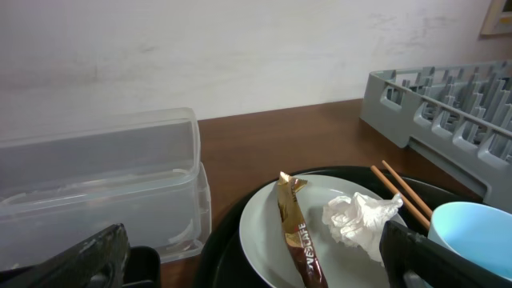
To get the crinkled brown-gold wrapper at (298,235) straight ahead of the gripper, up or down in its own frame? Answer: You'd move down.
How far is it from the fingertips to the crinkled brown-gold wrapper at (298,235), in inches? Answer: That's about 7.5 inches.
